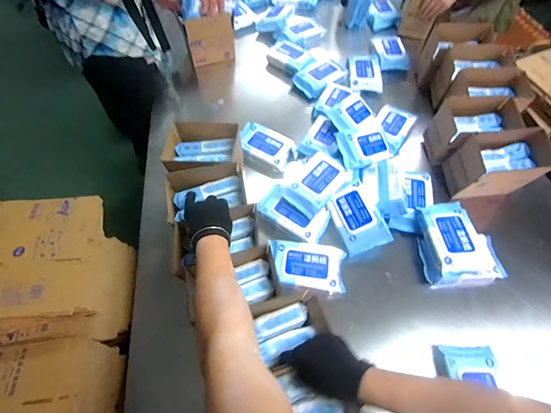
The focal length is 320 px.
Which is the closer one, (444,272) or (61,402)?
(61,402)

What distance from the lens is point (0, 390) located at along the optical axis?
21.75 inches

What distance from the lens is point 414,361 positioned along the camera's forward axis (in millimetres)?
663

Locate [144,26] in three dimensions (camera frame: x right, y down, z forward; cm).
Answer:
(-41.2, -56.4, 99.0)

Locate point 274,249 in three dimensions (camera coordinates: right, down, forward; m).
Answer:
(-0.003, 0.098, 0.722)

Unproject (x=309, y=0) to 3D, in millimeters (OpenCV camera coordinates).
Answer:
(147, -889, 1365)

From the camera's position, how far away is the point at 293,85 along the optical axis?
106.6cm

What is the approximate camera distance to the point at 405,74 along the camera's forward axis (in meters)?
1.122

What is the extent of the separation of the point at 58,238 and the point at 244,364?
1.782 feet

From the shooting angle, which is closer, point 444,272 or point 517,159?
point 444,272

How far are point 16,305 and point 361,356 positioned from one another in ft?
2.157

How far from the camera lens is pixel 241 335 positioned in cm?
33.3

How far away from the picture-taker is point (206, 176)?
69.7 centimetres

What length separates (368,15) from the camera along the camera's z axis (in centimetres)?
129.6

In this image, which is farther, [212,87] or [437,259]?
[212,87]

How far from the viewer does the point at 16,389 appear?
55.5 centimetres

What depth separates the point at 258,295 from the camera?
22.95 inches

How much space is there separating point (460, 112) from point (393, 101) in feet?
1.101

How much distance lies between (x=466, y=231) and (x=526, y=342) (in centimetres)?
27.4

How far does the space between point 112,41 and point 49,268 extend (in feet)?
2.225

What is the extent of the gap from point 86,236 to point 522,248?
3.307 feet

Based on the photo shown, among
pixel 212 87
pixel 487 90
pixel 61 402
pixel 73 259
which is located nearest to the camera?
pixel 61 402

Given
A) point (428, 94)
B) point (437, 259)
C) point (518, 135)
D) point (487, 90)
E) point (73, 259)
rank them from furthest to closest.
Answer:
point (428, 94) > point (487, 90) > point (518, 135) > point (437, 259) > point (73, 259)
